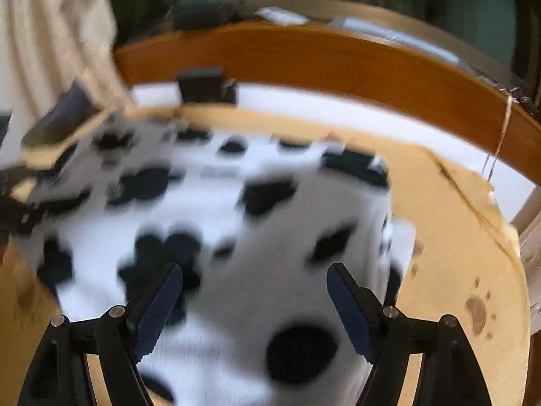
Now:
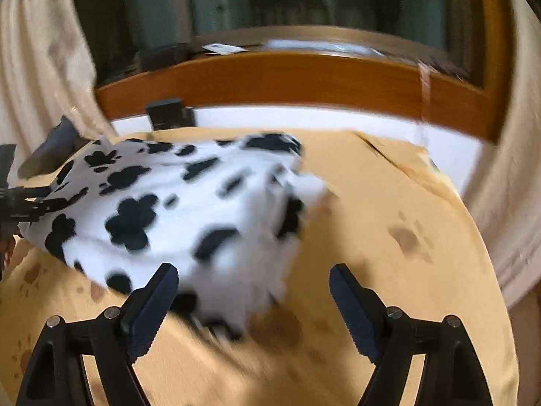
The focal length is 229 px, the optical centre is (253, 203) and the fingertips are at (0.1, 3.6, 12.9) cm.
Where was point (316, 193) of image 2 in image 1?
[409, 248]
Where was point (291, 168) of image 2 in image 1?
[390, 213]
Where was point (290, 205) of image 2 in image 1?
[391, 269]
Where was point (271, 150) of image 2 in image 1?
[365, 182]
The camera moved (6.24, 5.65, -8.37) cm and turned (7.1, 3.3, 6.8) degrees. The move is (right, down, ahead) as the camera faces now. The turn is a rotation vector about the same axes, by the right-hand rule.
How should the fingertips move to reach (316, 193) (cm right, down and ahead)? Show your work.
Same point in image 1: (409, 248)
Lens distortion: too large to triangulate
Estimated depth ≈ 25.7 cm
Right of the camera ≈ 7.3 cm
Down from the camera ≈ -1.1 cm
From the fingertips = (right, down, depth) − fingertips = (7.3, -1.1, 25.7) − (0.1, 3.6, 12.9) = (7.2, -4.7, 12.8) cm
Would the fingertips close on that exact spot? no
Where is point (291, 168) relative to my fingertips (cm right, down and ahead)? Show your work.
Same point in image 1: (390, 213)
Lens distortion: too large to triangulate
Estimated depth ≈ 26.4 cm
Right of the camera = (x − centre x) × depth / focal length = (291 − 253) × 26.4 / 229 = 4.4 cm
Down from the camera = (y − centre y) × depth / focal length = (168 − 203) × 26.4 / 229 = -4.0 cm
From the fingertips = (right, down, depth) − fingertips = (4.4, -4.0, 26.4) − (0.1, 3.6, 12.9) = (4.3, -7.6, 13.5) cm
Would the fingertips close on that exact spot? no
